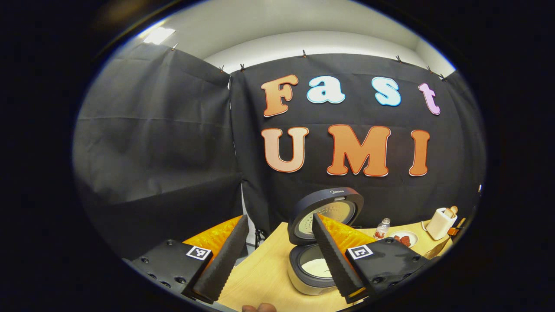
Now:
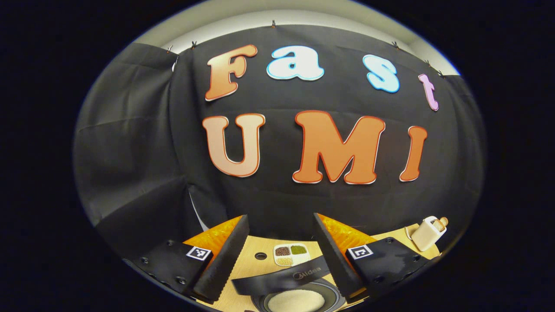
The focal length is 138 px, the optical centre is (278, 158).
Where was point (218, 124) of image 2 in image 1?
[274, 134]
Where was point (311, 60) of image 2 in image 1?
[336, 88]
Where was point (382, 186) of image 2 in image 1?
[395, 178]
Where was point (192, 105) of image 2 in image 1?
[249, 118]
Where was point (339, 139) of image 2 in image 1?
[358, 143]
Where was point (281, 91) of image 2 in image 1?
[318, 111]
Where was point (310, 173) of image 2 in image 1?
[339, 167]
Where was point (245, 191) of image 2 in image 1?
[289, 183]
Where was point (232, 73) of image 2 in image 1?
[283, 97]
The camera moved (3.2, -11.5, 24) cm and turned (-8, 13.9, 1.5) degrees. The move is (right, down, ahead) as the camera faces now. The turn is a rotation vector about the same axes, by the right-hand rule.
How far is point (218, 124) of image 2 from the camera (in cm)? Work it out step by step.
Match in image 1: (274, 134)
Lens distortion: too large to triangulate
Depth ~ 54.5 cm
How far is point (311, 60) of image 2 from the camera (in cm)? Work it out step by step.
Match in image 1: (336, 88)
Lens distortion: too large to triangulate
Depth ~ 41.3 cm
